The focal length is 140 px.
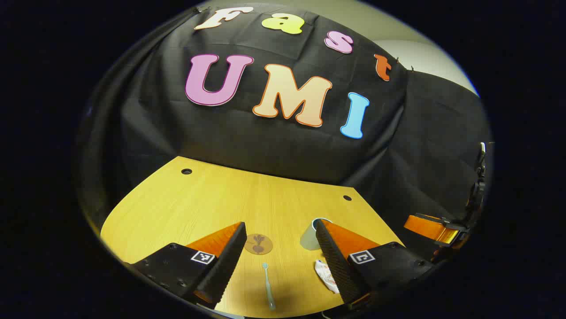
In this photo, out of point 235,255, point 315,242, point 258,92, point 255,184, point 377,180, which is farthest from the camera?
point 377,180

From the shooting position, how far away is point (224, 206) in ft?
1.48

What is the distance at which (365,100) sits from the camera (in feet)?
1.95

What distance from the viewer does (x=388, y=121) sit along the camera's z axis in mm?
629

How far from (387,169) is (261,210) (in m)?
0.79

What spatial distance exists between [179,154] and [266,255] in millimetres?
687

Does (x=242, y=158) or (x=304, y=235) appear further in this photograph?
(x=242, y=158)

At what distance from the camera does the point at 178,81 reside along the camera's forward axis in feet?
1.36

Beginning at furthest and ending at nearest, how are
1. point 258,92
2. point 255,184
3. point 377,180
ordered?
point 377,180 → point 255,184 → point 258,92

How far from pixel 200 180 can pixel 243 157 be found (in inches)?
9.87

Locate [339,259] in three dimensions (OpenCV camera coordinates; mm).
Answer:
(40, 77, 72)

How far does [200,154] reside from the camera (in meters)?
0.64

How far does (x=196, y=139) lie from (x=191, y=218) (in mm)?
436

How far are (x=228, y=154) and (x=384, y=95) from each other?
3.150 ft

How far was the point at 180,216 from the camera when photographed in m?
0.32

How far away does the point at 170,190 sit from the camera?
0.41m

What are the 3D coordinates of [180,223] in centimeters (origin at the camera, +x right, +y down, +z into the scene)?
(-30.1, 20.1, 30.0)

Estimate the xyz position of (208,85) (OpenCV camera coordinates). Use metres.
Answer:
(-0.322, -0.387, 0.470)

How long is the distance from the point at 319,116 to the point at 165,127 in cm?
78.8

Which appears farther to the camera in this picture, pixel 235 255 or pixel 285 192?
pixel 285 192

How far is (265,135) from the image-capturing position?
0.64 metres

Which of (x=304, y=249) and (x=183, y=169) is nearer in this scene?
(x=304, y=249)

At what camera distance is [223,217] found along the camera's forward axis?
0.40 meters
